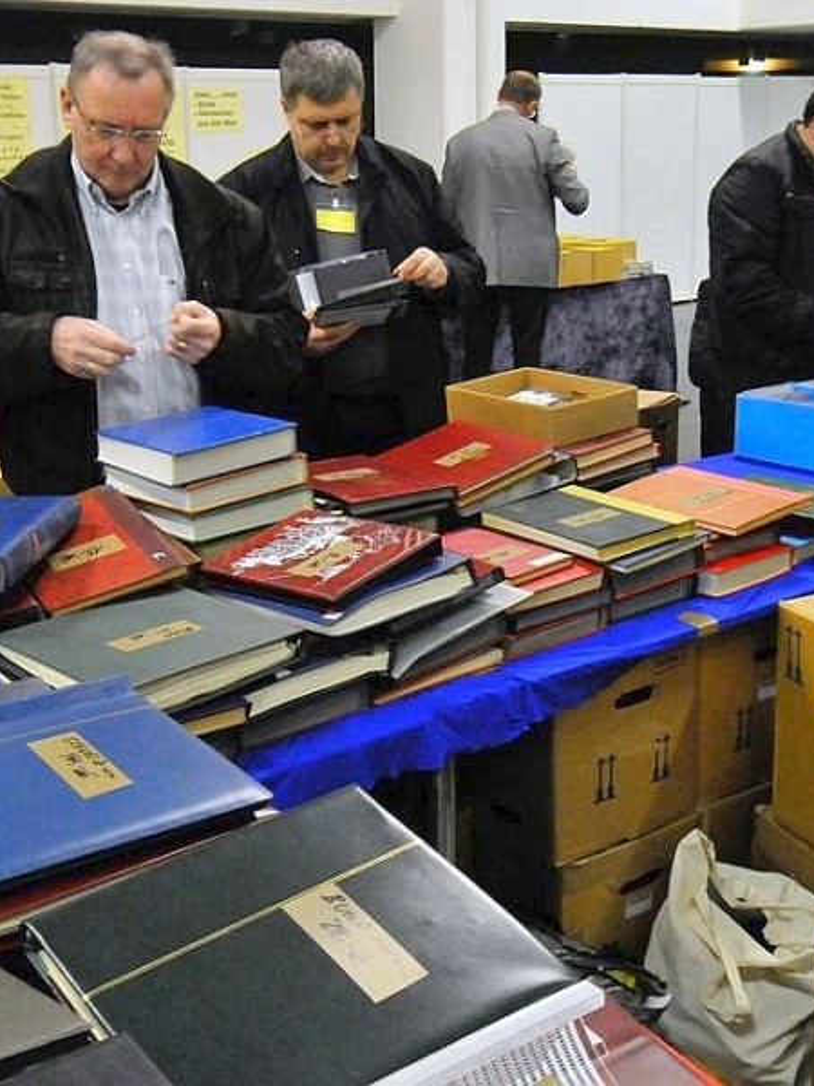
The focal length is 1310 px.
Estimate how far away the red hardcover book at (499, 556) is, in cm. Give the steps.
Opposite edges: (442, 536), (560, 570)
True size ≈ 18.2 cm
Size in the image = √((560 − 442)² + (570 − 536)²) = 123 px
Depth = focal length × true size ÷ size in the image = 1310 × 18.2 ÷ 123 = 193.8 cm
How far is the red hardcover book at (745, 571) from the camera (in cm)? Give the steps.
Opposite edges: (696, 587), (793, 552)
True size ≈ 16.4 cm
Size in the image = √((793 − 696)² + (587 − 552)²) = 103 px
Depth = focal length × true size ÷ size in the image = 1310 × 16.4 ÷ 103 = 208.6 cm
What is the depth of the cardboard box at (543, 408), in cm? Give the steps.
Opposite edges: (447, 389), (638, 424)
True size ≈ 36.7 cm
Size in the image = √((638 − 447)² + (424 − 389)²) = 194 px
Depth = focal length × true size ÷ size in the image = 1310 × 36.7 ÷ 194 = 247.8 cm
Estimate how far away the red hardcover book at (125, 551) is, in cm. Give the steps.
Opposite edges: (135, 506), (47, 615)
True size ≈ 19.0 cm
Size in the image = √((135 − 47)² + (615 − 506)²) = 140 px
Depth = focal length × true size ÷ size in the image = 1310 × 19.0 ÷ 140 = 177.8 cm
